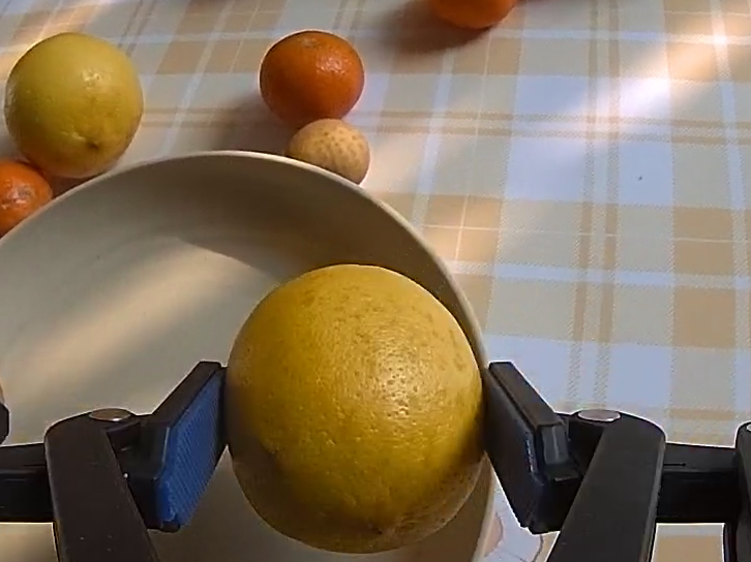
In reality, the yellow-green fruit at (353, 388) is 0.044 m wide.
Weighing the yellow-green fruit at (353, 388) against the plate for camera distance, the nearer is the yellow-green fruit.
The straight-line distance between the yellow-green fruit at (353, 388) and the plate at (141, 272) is 0.164 m.
